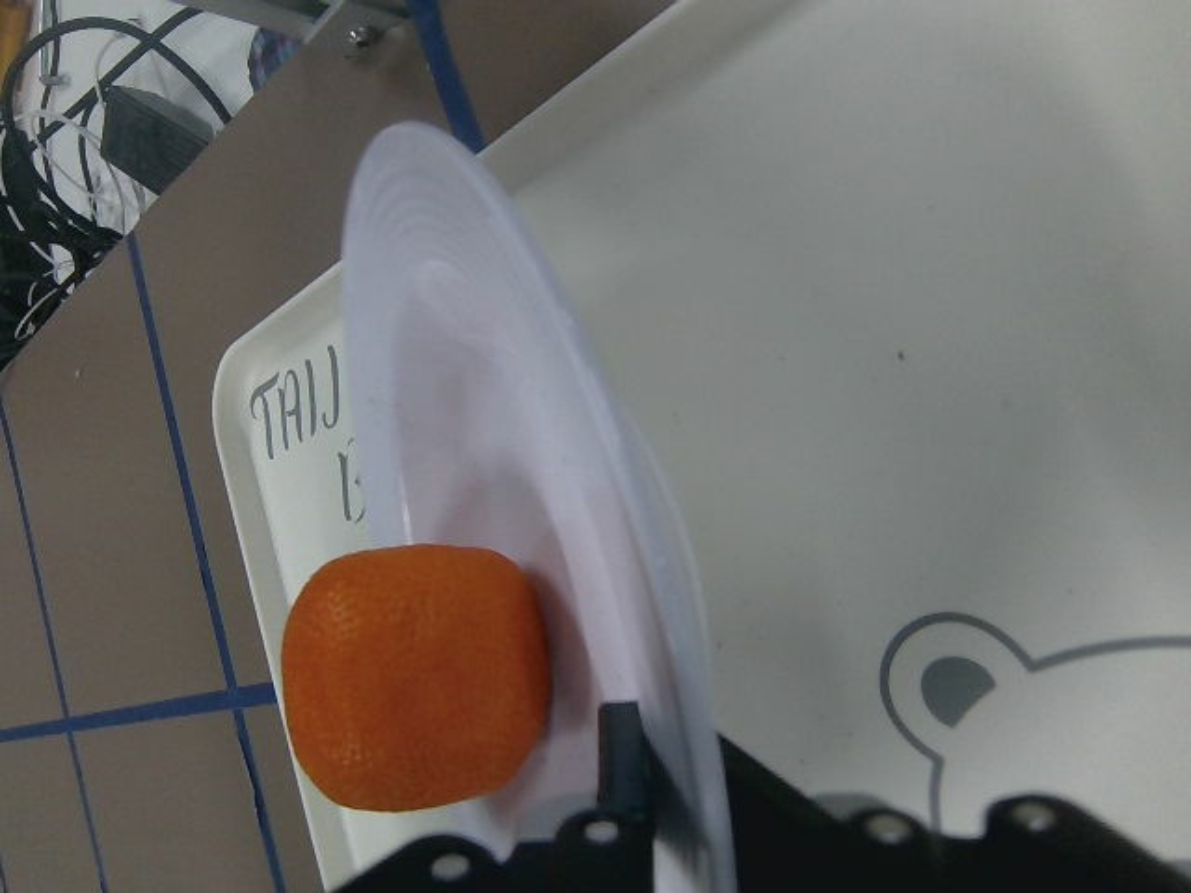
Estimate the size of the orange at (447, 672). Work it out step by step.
Physical size ≈ 6.1 cm
Edges: (283, 693), (547, 660)
Size in pixels = sqrt((547 - 283)^2 + (693 - 660)^2) = 266 px
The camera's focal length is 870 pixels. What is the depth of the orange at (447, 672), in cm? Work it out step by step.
Distance = focal length * physical size / size in pixels = 870 * 6.1 / 266 = 20.0 cm
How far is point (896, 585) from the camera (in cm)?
19.7
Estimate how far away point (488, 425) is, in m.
0.227
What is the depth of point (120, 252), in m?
0.445
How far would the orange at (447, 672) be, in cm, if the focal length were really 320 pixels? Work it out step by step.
Distance = focal length * physical size / size in pixels = 320 * 6.1 / 266 = 7.3 cm
